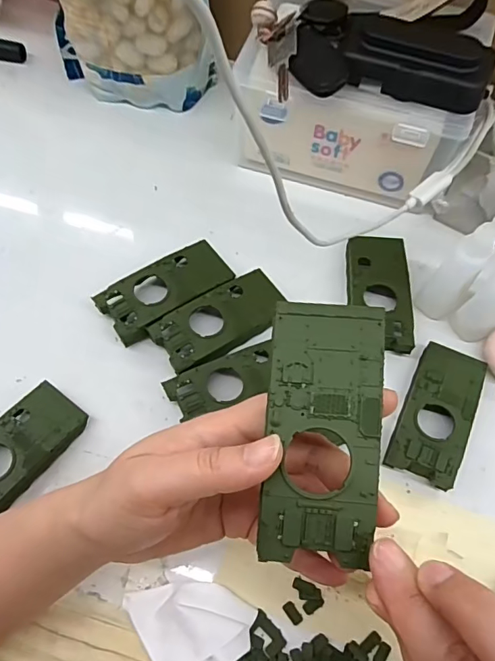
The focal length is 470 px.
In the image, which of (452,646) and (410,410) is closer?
(452,646)

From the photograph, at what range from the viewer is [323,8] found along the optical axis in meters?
0.395

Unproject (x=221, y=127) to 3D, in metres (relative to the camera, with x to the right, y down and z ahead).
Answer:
(-0.025, -0.185, 0.483)

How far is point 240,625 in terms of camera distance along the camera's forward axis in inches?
10.12

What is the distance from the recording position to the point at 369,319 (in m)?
0.198

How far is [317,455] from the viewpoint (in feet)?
0.691

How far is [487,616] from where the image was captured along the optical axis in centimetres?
12.5

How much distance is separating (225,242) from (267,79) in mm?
120

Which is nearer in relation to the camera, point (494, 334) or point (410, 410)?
point (410, 410)

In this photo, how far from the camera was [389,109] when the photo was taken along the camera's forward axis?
0.374 m

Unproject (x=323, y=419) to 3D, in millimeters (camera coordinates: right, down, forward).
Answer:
(30, 37, 185)

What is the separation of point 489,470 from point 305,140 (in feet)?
0.967

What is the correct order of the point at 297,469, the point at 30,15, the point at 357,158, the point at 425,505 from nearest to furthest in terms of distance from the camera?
the point at 297,469, the point at 425,505, the point at 357,158, the point at 30,15

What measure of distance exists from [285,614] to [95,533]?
0.154 meters

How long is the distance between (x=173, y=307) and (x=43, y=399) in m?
0.117

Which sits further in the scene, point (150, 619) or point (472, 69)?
point (472, 69)

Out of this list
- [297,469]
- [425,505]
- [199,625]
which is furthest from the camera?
[425,505]

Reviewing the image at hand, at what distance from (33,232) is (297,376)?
31.6 cm

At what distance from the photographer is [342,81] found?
1.199 feet

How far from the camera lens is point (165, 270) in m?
0.381

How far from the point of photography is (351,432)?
7.19 inches

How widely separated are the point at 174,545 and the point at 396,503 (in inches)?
6.56

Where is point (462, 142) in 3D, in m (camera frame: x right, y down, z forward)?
(0.155, -0.131, 0.374)
